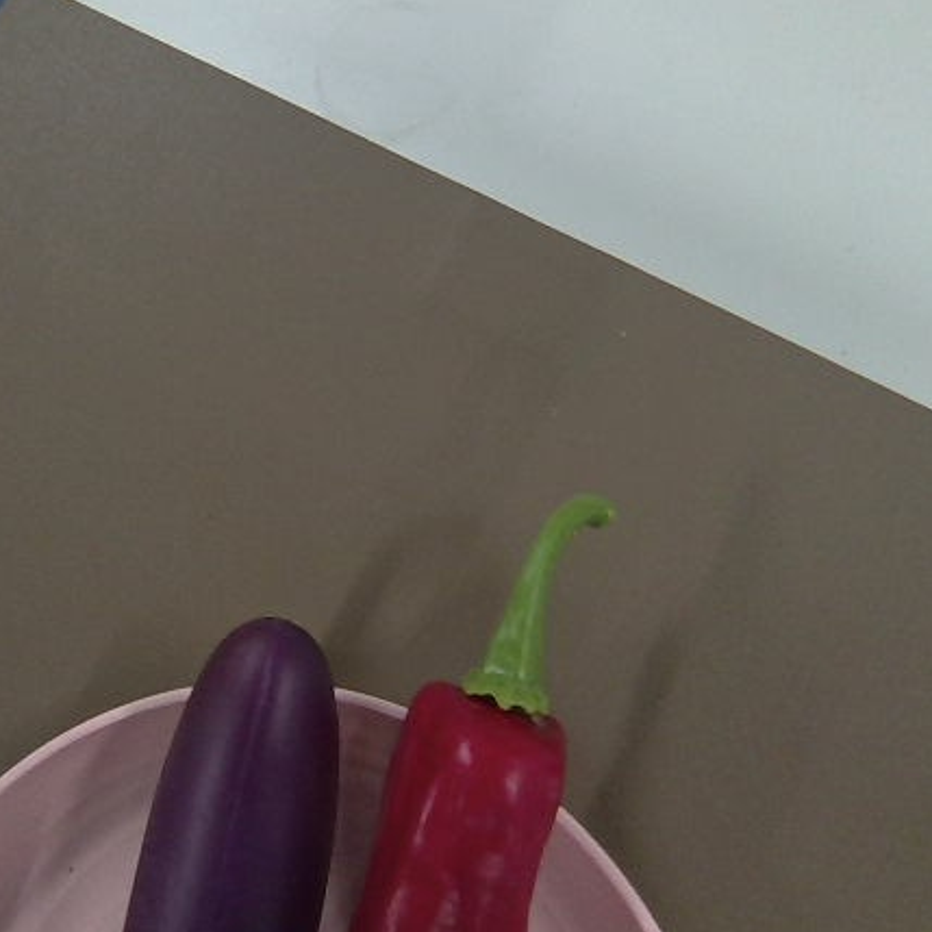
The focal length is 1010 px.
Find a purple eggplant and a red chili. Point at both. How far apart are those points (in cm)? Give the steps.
Purple eggplant: pixel (240, 826), depth ~ 20.2 cm
Red chili: pixel (476, 772), depth ~ 19.7 cm
Difference across the image ~ 4.8 cm
Depth difference = 20.2 - 19.7 = 0.5 cm
Total distance = sqrt(difference across the image**2 + depth difference**2) = sqrt(4.8**2 + 0.5**2) = 4.8 cm
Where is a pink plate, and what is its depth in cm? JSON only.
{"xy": [29, 874], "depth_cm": 25.6}
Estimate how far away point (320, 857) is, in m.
0.211
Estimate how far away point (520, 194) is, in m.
0.389
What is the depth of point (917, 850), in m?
0.238
